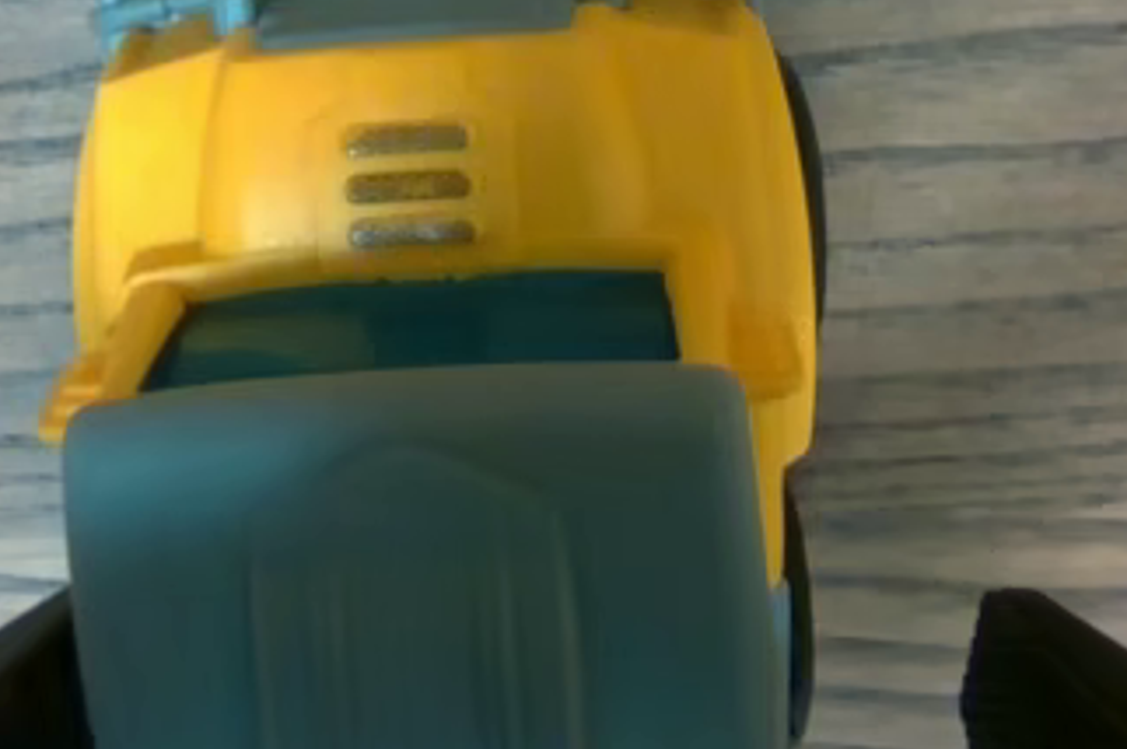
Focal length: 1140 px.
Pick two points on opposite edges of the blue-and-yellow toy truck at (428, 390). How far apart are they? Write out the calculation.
Actual size ≈ 5.1 cm
Edge pixels: (57, 390), (813, 390)
Size in the image = 813 - 57 = 756 px
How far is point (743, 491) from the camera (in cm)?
6.1
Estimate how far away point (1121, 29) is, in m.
0.118
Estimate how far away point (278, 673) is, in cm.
6.1
